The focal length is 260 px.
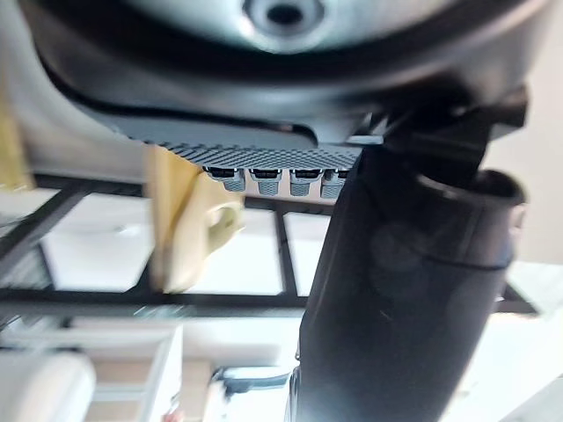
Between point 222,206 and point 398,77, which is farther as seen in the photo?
point 222,206

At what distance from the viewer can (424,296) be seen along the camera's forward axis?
4.8 cm

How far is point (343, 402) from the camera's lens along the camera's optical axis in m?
0.062

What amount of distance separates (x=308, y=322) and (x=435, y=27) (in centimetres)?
6.6

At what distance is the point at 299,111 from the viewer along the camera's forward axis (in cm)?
4.9

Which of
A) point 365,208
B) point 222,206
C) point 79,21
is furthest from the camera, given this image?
point 222,206

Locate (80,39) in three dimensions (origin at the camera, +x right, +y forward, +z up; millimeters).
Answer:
(-30, 36, 27)

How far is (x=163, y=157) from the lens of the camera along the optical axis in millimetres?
208

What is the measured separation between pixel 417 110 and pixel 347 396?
0.063 meters

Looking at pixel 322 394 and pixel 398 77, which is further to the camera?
pixel 322 394

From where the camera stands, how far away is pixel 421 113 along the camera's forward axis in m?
0.047

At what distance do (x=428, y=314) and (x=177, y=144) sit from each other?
0.068m

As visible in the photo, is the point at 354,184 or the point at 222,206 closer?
the point at 354,184

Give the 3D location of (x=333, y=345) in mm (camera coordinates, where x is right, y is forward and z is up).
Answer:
(10, 60, -28)

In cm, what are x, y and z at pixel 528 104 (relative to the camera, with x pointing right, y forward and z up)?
(4.2, 4.6, 2.2)

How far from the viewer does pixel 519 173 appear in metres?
0.494

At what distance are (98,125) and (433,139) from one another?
49.9 cm

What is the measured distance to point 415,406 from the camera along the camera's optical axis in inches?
2.08

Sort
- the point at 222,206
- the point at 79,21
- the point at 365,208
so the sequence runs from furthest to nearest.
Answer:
the point at 222,206, the point at 365,208, the point at 79,21

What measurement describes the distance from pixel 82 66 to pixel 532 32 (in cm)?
6.8

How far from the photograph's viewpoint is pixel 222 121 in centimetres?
5.4

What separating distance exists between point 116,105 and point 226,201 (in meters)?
0.319

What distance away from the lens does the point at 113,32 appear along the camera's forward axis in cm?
3.7
